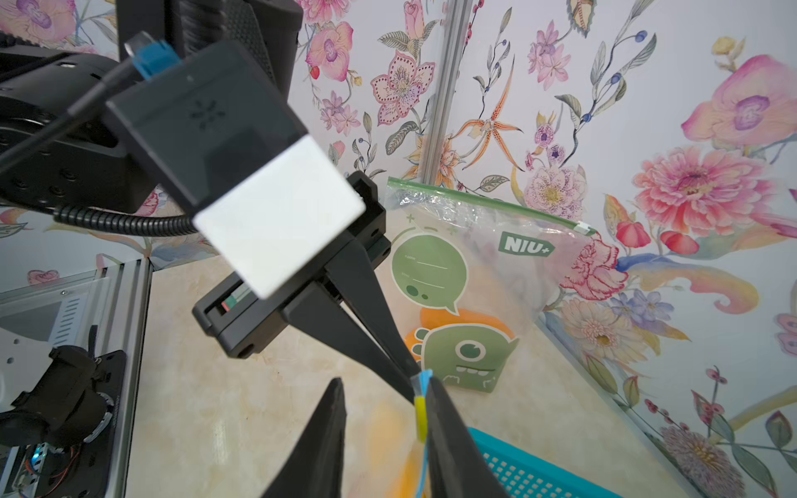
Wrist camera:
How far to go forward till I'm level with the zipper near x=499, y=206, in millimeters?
Approx. 265 millimeters.

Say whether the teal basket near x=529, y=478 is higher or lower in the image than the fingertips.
The teal basket near x=529, y=478 is lower in the image.

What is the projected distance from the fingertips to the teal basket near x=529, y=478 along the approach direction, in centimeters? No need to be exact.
The teal basket near x=529, y=478: 12 centimeters.

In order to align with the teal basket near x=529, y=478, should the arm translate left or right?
Right, as far as I can tell.

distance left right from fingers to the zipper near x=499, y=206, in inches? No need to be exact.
It comes to 5 inches to the right.

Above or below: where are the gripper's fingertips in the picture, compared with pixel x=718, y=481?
The gripper's fingertips appear above pixel x=718, y=481 in the picture.

